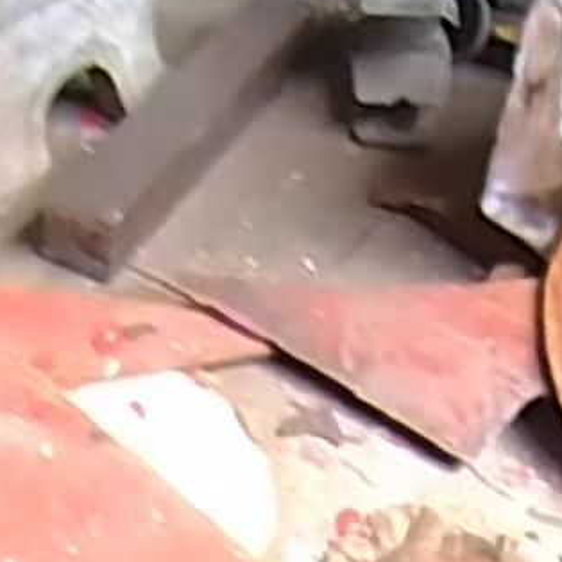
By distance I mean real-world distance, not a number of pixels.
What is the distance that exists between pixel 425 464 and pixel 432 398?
0.05m

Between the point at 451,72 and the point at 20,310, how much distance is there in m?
0.57

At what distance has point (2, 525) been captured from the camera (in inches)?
32.80

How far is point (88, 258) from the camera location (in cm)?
109.6

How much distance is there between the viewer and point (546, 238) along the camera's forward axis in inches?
44.23

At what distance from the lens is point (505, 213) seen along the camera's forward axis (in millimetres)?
1137

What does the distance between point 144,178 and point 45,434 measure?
15.00 inches

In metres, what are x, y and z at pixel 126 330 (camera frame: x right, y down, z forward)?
(-0.120, 0.038, 1.032)

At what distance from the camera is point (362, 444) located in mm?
986

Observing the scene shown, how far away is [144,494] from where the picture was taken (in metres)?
0.88

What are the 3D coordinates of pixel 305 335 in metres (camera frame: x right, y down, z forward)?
(0.018, 0.042, 1.036)

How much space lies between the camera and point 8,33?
1.11 m

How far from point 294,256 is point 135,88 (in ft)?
0.80

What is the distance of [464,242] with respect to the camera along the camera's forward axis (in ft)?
4.00

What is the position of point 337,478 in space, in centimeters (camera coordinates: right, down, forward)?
(4.0, 14.1, 96.4)

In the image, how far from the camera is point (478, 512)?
95.1 cm
